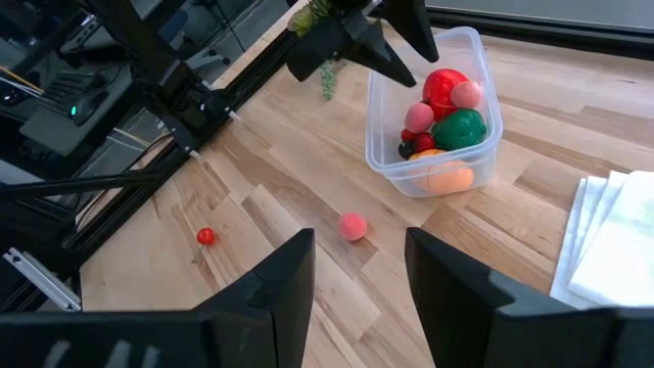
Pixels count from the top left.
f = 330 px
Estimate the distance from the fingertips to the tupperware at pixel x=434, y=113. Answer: 0.304 metres away.
